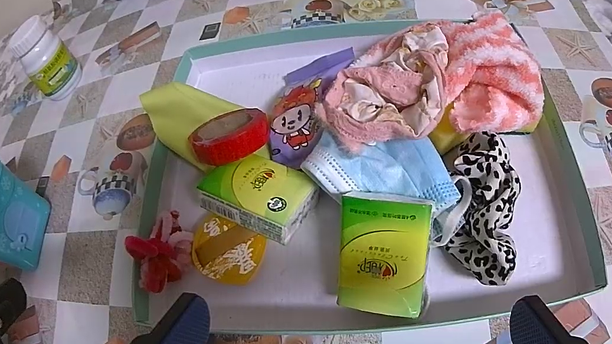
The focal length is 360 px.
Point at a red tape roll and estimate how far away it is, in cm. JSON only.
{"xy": [230, 137], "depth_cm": 21.4}
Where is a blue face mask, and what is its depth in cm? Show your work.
Position in the image: (401, 166)
Endpoints: (319, 141), (465, 207)
Apparent size = sqrt((465 - 319)^2 + (207 - 141)^2) = 160 px
Physical size ≈ 9.1 cm
Depth = focal length * physical size / apparent size = 360 * 9.1 / 160 = 20.5 cm
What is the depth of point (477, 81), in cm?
22.3
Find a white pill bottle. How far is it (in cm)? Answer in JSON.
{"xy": [59, 68], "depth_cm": 29.1}
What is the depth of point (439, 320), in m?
0.205
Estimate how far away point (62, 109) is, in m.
0.312
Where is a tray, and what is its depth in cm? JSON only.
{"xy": [292, 294], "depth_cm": 21.6}
